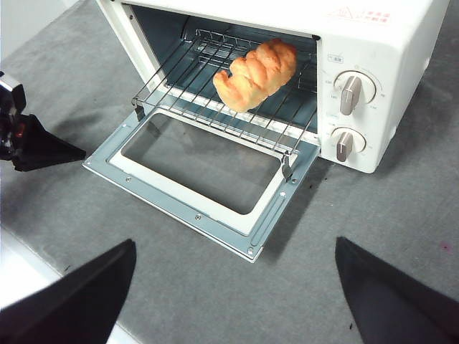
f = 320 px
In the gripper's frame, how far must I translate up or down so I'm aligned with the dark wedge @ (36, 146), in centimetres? down by 6.3
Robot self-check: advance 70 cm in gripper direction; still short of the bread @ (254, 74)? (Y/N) N
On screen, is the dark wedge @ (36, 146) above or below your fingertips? above
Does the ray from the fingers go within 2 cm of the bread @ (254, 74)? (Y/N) N
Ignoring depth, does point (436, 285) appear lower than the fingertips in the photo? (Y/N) Y
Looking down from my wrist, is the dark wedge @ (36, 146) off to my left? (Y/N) Y
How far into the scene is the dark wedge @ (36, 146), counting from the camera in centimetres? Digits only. 46.3
